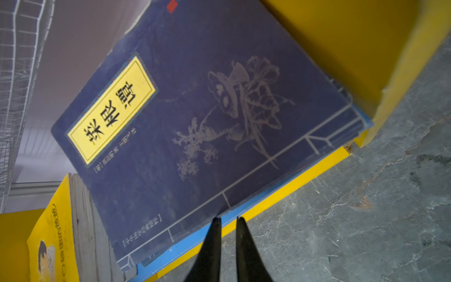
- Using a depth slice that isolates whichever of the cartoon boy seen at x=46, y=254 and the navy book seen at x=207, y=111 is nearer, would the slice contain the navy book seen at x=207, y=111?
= yes
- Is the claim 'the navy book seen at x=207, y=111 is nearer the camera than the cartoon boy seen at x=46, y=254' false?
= no
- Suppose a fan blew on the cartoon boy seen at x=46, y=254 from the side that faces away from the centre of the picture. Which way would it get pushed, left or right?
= right
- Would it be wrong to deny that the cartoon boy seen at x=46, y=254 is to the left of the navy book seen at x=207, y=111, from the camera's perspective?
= yes
